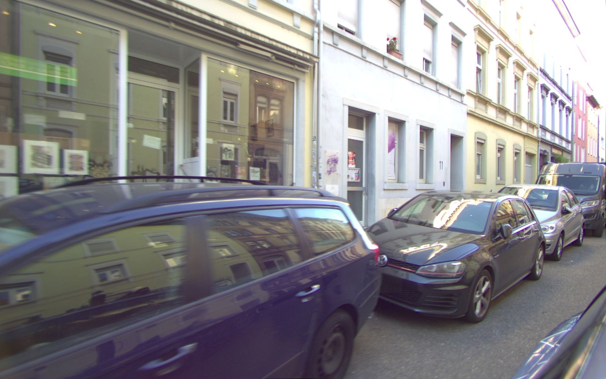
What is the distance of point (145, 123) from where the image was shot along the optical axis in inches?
389

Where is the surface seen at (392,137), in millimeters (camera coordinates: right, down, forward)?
(2923, -1461, 9767)

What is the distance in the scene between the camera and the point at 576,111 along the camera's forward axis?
27470mm

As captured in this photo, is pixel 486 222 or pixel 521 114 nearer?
pixel 486 222

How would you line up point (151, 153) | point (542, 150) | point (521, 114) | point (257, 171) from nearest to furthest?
point (257, 171), point (151, 153), point (521, 114), point (542, 150)

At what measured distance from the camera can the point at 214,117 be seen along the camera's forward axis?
10940 millimetres

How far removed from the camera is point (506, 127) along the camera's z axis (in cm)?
1595

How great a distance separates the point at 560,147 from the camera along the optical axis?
23.8m

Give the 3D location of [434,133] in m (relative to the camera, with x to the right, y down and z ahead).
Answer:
(4.75, -1.76, 10.97)

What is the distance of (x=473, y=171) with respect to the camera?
43.5ft

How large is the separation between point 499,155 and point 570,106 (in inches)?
648

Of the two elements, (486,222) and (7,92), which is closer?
(486,222)

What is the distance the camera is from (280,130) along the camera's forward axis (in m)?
8.04

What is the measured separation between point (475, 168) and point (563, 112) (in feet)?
61.4

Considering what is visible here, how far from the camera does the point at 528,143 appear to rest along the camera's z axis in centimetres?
1825

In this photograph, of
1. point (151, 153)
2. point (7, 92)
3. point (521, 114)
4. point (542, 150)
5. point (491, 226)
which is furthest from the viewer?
point (542, 150)

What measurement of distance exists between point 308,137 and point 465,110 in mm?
8671

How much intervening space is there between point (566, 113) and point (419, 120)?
2366cm

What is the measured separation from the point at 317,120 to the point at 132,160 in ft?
20.3

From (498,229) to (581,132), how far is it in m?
36.2

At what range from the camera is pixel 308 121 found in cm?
715

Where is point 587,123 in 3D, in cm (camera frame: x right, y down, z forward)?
(2984, -616, 3235)

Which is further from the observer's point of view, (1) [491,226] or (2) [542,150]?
(2) [542,150]
